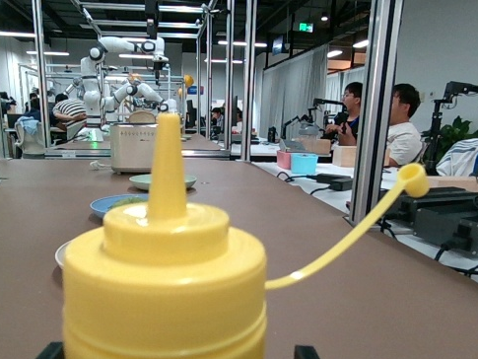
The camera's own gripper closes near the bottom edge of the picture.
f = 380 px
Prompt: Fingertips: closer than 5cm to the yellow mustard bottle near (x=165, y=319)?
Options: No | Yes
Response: No

